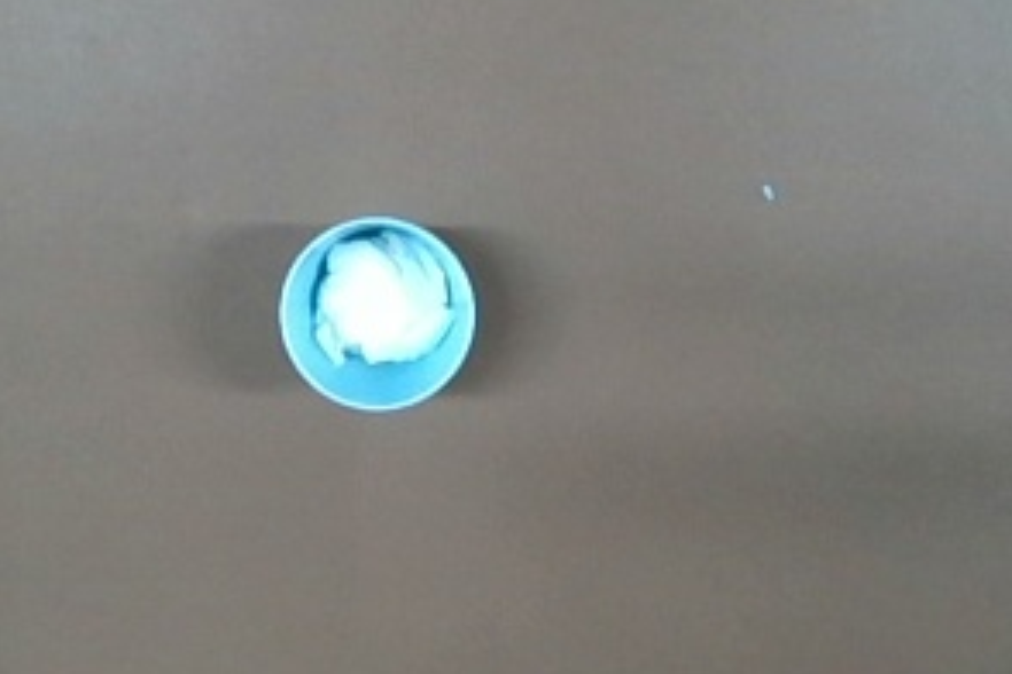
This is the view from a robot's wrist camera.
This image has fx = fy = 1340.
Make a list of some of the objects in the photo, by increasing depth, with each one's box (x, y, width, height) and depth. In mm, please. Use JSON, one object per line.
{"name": "small blue bowl", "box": [279, 217, 196, 196], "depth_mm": 571}
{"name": "white cream", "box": [313, 230, 141, 135], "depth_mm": 586}

